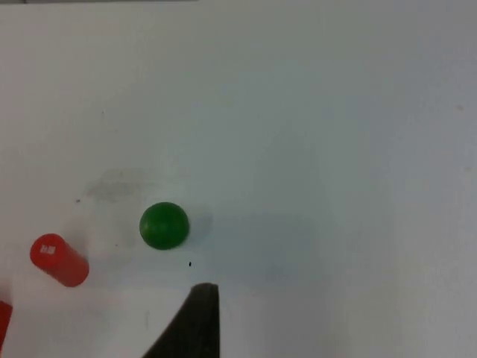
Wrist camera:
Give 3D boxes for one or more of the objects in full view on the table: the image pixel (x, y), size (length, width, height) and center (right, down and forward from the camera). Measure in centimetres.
- red cylinder: [50, 253]; [2.9, 2.7, 5.9]; [-14.7, 7.2, 38.2] cm
- green ball: [163, 225]; [4.0, 3.7, 3.8]; [-6.5, 4.7, 40.8] cm

